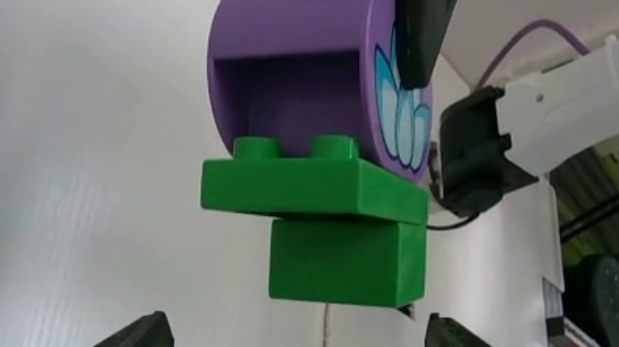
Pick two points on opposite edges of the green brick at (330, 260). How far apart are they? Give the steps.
Real size: about 3.6 cm
Endpoints: (271, 258), (425, 265)
Apparent size = sqrt((425 - 271)^2 + (265 - 258)^2) = 154 px
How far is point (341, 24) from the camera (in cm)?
10.7
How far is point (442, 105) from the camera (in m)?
0.78
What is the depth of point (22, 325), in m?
0.31
